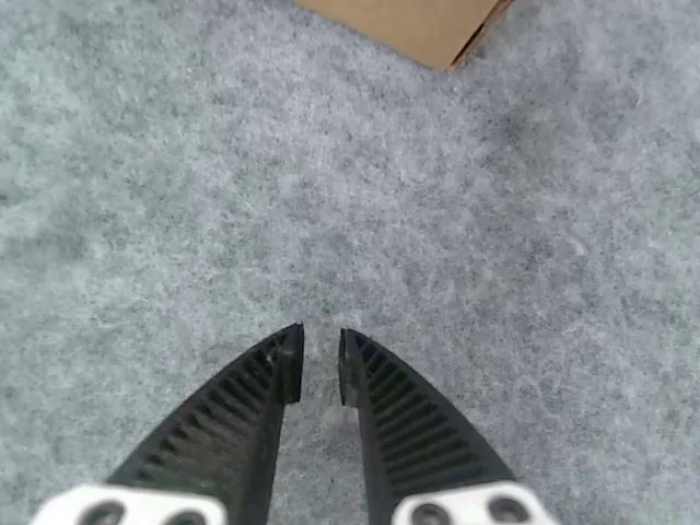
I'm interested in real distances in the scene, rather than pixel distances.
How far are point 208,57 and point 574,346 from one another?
0.138 meters

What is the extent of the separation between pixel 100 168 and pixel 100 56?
32 millimetres

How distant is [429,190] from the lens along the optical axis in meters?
0.147

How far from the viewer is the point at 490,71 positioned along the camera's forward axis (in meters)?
0.153

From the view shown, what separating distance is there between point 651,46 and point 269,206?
0.441ft

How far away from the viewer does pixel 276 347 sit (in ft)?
0.386

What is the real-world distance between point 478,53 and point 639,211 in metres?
0.071

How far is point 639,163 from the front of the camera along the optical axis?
0.520 feet

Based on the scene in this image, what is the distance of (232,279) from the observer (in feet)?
0.451

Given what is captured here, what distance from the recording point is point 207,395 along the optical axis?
0.101 metres

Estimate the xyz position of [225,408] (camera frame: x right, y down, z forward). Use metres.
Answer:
(-0.027, 0.029, 0.099)

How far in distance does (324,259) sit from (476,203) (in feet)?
0.161

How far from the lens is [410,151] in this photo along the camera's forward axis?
0.147 meters

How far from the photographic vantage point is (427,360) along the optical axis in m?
0.144

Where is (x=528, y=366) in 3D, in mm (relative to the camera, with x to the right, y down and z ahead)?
(51, 31, 149)

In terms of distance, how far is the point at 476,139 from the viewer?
150 mm

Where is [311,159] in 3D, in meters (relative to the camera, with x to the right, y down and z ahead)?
(-0.014, -0.030, 0.143)

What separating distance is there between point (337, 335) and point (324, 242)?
0.027 metres
